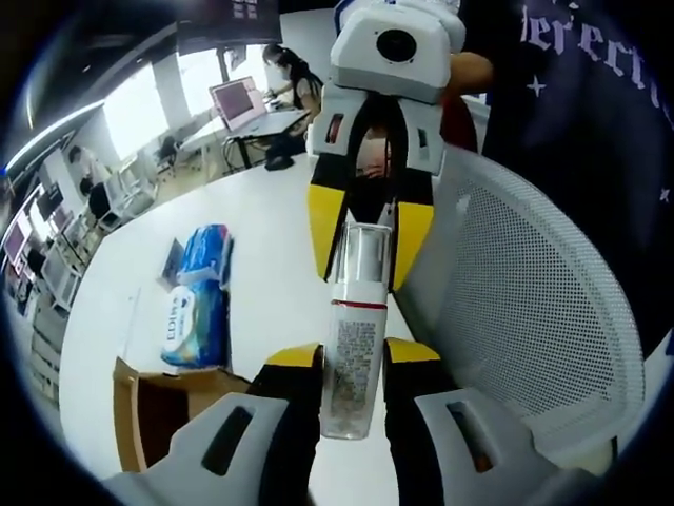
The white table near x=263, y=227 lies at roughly 47.3 centimeters from the camera.
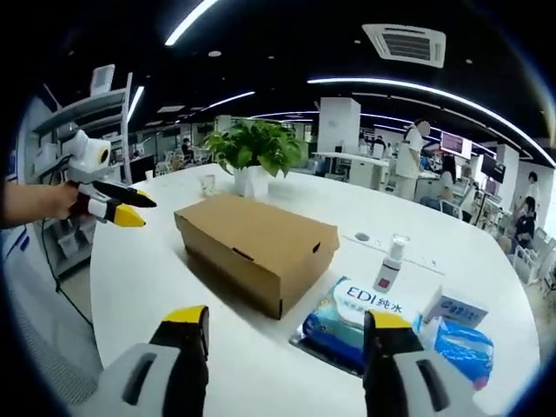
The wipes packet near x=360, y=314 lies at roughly 17.0 centimeters from the camera.
